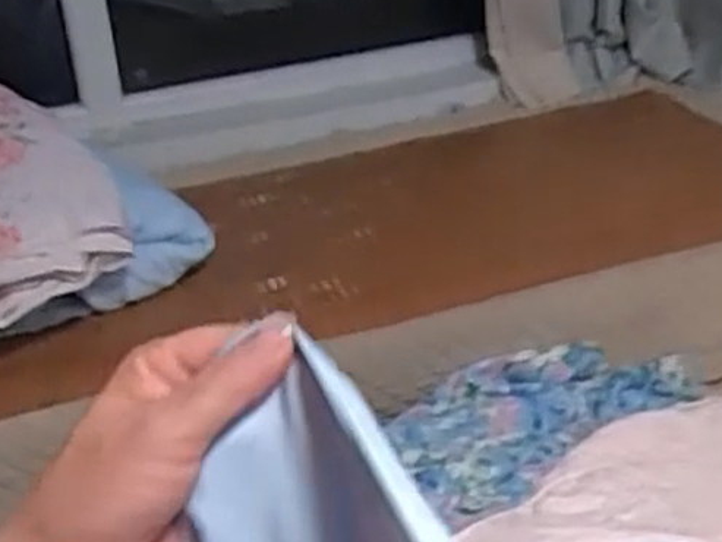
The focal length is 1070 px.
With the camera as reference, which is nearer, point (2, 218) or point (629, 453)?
point (629, 453)

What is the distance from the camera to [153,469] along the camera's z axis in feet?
1.181

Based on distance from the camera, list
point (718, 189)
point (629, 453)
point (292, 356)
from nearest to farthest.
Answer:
point (292, 356)
point (629, 453)
point (718, 189)

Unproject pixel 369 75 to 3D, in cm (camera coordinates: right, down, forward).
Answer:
(1.7, -39.0, 211.7)

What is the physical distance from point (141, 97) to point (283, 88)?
28.7 cm

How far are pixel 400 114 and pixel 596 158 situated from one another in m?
0.408

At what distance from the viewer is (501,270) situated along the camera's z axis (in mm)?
1652

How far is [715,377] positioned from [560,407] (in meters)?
0.320

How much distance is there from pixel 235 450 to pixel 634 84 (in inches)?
72.78

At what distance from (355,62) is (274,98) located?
176 mm

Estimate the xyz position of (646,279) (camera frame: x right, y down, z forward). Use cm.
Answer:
(38.8, 1.1, 145.5)

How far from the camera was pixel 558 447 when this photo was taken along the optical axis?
1.200 metres

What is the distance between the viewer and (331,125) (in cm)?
194.3

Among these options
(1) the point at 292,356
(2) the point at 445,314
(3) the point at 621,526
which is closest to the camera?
(1) the point at 292,356

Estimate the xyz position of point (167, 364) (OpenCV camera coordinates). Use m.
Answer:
(-0.071, 0.034, 0.390)

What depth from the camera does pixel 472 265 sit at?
1.654 m

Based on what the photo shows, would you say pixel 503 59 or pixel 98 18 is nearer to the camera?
pixel 98 18

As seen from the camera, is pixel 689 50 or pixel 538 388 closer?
pixel 538 388

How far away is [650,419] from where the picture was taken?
1240 millimetres

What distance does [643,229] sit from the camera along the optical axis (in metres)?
1.699

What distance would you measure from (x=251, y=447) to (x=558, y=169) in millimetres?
1433

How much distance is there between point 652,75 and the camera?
2050 millimetres

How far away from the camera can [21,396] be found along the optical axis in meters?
1.401
